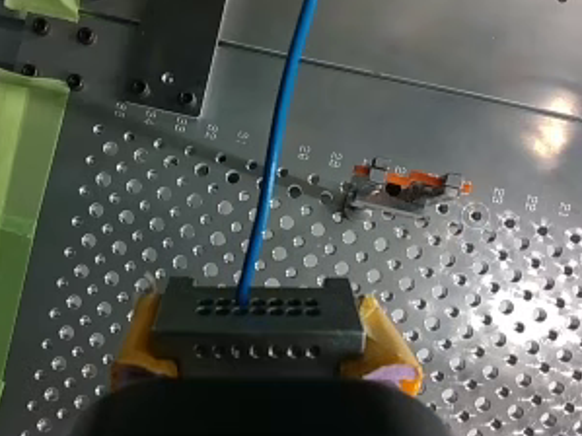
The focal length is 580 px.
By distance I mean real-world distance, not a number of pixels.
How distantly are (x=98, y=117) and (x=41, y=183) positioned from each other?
0.06m

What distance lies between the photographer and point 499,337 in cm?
36.5

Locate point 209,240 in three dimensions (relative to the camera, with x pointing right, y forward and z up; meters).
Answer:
(-0.051, 0.365, -0.014)

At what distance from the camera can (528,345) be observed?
366 millimetres

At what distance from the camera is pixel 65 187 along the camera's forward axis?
36.5cm

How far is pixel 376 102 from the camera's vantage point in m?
0.37

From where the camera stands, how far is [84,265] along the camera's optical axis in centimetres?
36.4

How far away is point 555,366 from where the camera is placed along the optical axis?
1.198 feet

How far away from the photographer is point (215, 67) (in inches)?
14.51

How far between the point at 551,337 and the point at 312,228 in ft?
0.52

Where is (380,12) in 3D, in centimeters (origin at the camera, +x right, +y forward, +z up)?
(5.5, 37.0, 12.6)

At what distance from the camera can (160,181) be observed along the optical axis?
1.200ft

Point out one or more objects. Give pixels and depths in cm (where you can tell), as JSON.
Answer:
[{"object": "cable", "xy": [279, 129]}, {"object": "clip", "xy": [403, 189]}, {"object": "perforated counter", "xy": [575, 304], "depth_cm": 36.6}, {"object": "connector", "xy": [259, 320]}]

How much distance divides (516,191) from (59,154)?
0.28 metres

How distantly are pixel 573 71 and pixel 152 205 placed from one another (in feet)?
0.88
